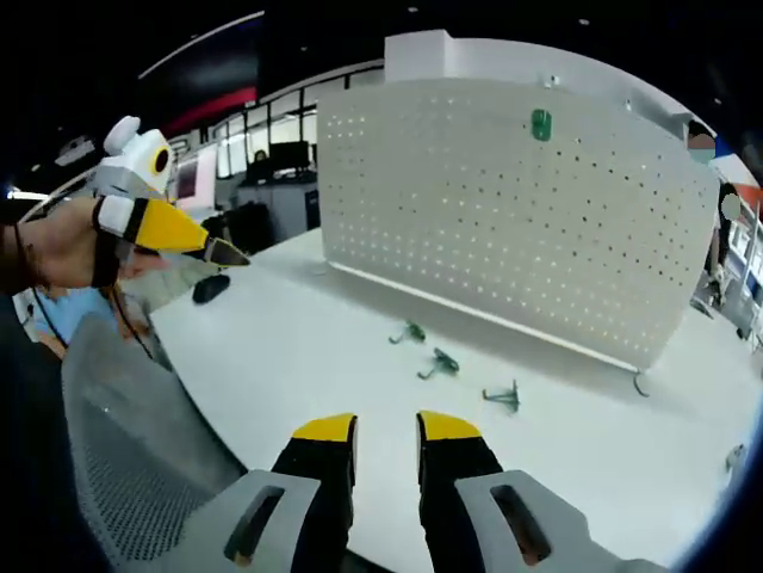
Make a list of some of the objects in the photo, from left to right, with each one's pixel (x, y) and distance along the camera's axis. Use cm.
1. black computer mouse: [204, 291], 42.6 cm
2. black office chair: [248, 226], 232.5 cm
3. black computer monitor: [259, 171], 241.5 cm
4. black computer monitor: [287, 155], 253.5 cm
5. green pegboard hook: [414, 331], 37.4 cm
6. green pegboard hook: [442, 362], 32.2 cm
7. green pegboard hook: [510, 398], 26.6 cm
8. white pegboard: [566, 217], 26.2 cm

